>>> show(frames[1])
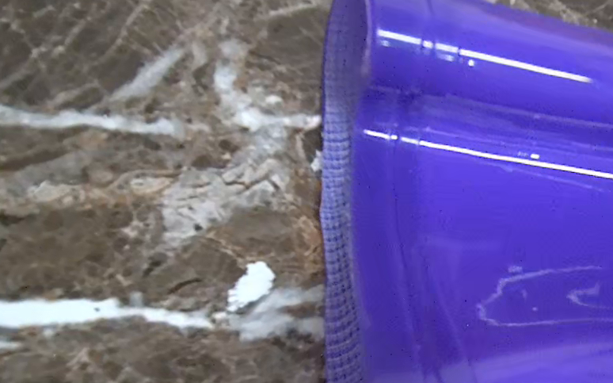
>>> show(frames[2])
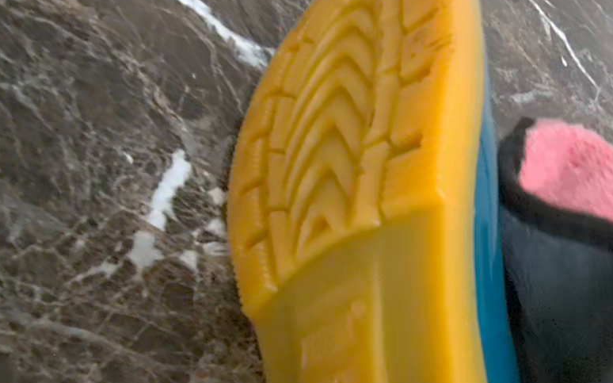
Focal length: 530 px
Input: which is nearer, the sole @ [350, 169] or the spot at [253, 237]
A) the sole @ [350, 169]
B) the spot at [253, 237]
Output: A)
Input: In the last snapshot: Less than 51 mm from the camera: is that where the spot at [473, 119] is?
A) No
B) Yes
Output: A)
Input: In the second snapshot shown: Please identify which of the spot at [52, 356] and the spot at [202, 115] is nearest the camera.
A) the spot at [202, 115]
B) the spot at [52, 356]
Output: B)
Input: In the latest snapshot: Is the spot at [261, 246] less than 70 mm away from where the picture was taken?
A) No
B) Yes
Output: A)
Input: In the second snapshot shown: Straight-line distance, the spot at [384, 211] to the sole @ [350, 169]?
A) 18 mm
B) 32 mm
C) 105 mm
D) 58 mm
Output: A)
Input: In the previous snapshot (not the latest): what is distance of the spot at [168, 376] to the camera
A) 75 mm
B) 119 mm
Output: B)
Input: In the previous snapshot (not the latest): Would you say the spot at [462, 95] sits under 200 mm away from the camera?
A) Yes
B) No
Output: A)
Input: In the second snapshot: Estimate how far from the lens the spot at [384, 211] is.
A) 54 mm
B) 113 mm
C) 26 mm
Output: B)
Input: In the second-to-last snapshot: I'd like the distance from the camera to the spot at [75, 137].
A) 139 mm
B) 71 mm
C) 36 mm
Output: A)
